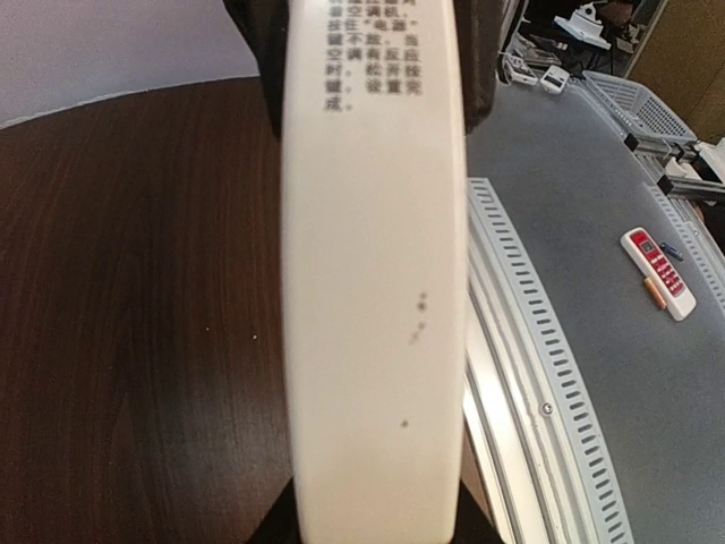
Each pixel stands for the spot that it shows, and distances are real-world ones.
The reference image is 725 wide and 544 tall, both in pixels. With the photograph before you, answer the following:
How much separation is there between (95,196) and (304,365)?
44.7 centimetres

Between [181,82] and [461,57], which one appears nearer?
[461,57]

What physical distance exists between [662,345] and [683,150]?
551mm

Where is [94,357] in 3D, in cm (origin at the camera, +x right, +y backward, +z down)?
(-24.0, -26.5, 6.3)

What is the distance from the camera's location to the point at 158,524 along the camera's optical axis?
0.209 meters

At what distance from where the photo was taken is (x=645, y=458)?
278mm

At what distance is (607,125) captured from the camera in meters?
0.612

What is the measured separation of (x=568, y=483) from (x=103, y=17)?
0.830m

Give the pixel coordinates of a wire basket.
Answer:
[640, 102]

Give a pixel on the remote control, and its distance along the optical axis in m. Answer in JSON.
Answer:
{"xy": [375, 283], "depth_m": 0.054}

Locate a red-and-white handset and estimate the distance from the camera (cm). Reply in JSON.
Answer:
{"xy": [659, 272], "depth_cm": 38.7}

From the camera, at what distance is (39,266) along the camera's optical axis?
29.8 centimetres

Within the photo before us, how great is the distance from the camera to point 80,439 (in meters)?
0.228

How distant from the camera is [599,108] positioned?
64.9 centimetres

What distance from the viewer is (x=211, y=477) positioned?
23.7cm

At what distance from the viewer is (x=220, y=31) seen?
0.475 m

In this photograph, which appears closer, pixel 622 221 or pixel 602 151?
pixel 622 221

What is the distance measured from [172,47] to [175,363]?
50.8 centimetres

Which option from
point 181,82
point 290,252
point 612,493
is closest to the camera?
point 290,252

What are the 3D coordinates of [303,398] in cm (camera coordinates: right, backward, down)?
(-1.0, -5.5, 1.7)
